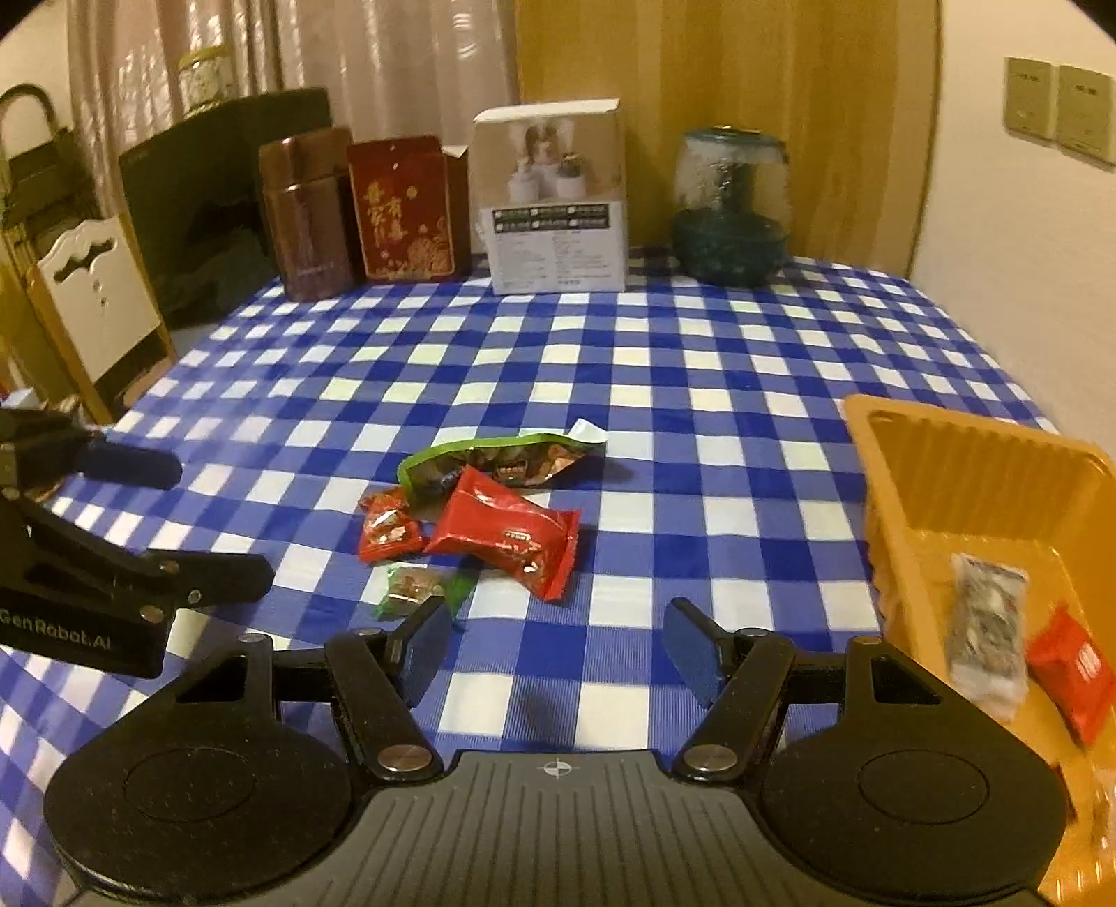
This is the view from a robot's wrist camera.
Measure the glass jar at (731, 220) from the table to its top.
6.1 in

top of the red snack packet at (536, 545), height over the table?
1.1 in

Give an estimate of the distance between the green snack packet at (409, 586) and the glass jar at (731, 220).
16.9 in

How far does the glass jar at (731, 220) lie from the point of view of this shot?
17.0 in

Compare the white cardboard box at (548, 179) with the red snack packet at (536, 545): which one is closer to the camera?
the red snack packet

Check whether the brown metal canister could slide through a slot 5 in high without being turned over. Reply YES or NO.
NO

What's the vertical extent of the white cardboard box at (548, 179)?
6.9 in

